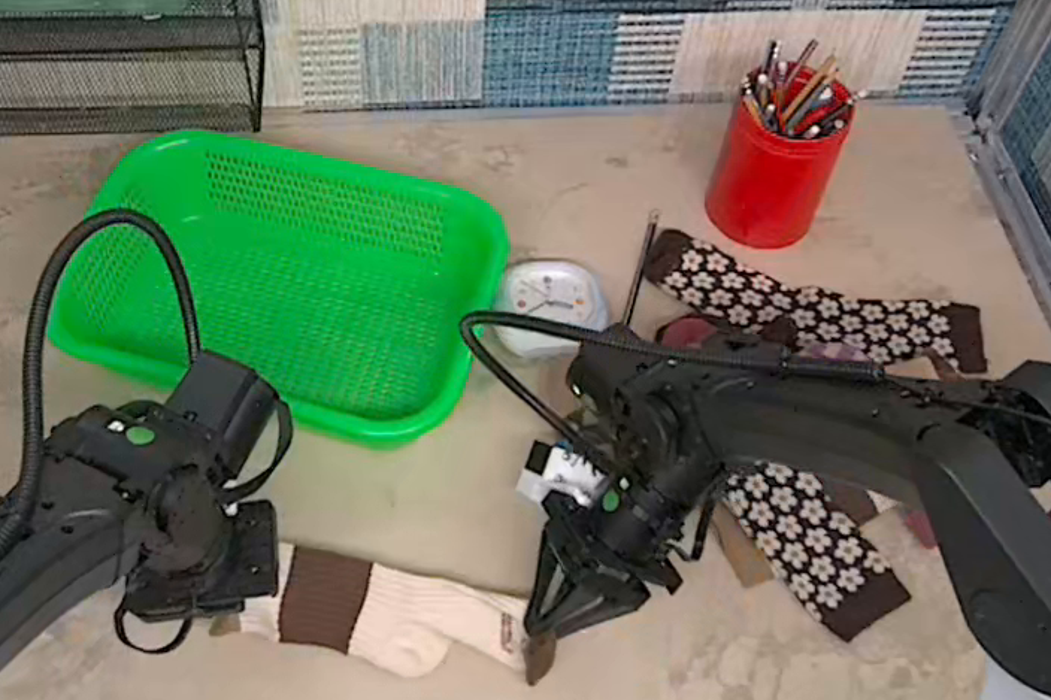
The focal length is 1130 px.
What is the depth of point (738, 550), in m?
0.91
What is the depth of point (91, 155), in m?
1.20
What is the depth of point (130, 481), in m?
0.59
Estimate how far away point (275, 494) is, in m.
0.95
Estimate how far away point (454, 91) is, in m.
1.25
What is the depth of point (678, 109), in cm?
126.8
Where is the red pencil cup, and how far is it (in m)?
(778, 161), 1.043 m
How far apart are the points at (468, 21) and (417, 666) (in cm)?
64.1
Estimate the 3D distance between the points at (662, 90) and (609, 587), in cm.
64.0
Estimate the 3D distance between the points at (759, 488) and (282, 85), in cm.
64.0
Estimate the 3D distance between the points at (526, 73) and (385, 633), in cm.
62.2
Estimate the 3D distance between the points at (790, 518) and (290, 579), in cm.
40.9
